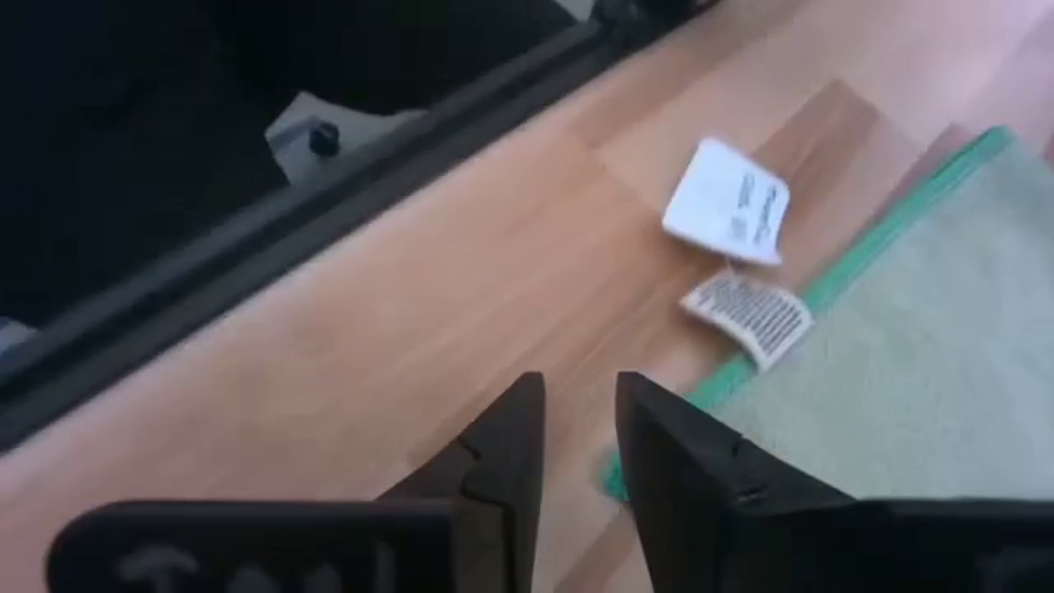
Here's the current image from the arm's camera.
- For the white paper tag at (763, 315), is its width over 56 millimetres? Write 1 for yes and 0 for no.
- 0
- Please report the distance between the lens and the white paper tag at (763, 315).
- 15.3 centimetres
